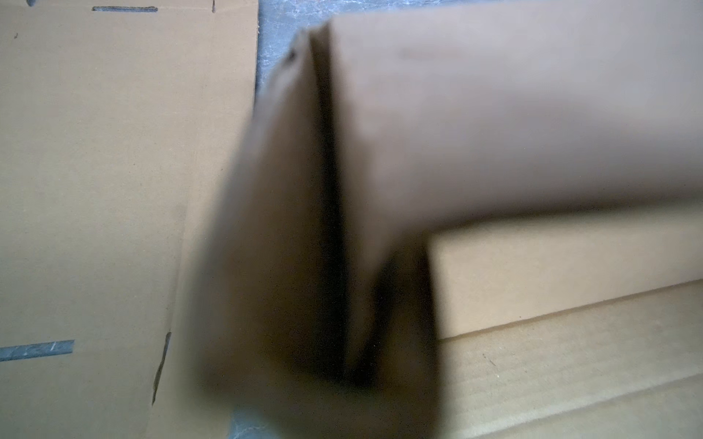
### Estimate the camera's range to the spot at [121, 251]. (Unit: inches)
6.4 inches.

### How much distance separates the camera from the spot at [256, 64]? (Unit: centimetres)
Depth: 22.6 centimetres.

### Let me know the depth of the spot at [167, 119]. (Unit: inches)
Estimated at 7.8 inches.

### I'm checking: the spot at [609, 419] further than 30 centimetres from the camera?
no

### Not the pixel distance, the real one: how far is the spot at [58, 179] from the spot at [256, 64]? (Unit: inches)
Best guess: 6.6 inches.

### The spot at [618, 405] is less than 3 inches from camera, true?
no

